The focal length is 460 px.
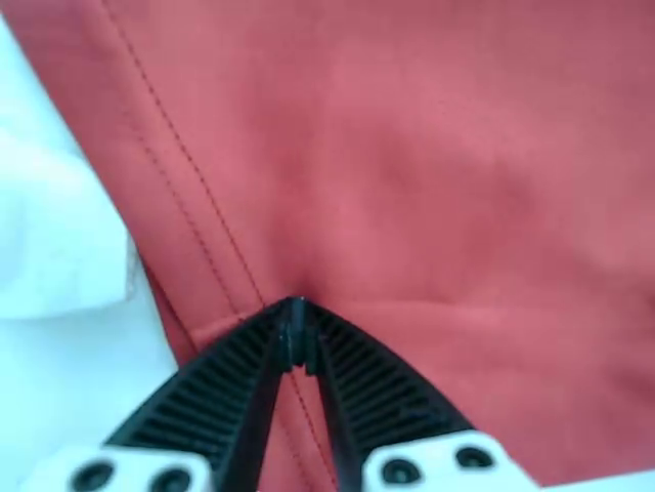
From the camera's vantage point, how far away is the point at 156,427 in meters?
0.085

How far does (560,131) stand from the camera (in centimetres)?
13.0

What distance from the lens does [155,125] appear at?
111mm

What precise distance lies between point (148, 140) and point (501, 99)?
0.303 feet

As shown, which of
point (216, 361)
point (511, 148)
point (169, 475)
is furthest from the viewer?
point (511, 148)

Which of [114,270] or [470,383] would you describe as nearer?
[114,270]

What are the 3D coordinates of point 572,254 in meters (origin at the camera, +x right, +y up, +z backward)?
(0.073, -0.003, -0.139)

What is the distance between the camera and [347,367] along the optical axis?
0.328 ft

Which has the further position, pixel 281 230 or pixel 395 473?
pixel 281 230

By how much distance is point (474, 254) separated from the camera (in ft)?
0.443

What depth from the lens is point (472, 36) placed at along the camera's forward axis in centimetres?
12.1

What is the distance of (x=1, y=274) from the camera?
0.110 m

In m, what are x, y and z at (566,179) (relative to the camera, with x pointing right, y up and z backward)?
(0.068, 0.019, -0.133)

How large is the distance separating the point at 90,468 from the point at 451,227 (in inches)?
4.01

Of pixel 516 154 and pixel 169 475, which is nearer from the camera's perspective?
pixel 169 475

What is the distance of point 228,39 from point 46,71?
1.63 inches

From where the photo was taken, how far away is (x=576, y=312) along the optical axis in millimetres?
145

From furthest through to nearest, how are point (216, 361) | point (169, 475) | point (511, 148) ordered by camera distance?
point (511, 148) → point (216, 361) → point (169, 475)

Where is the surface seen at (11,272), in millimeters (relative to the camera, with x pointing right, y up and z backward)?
(-75, -6, -110)

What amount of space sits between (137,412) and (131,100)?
6.9 centimetres

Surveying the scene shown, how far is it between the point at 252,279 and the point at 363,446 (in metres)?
0.056

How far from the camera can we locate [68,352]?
0.404ft
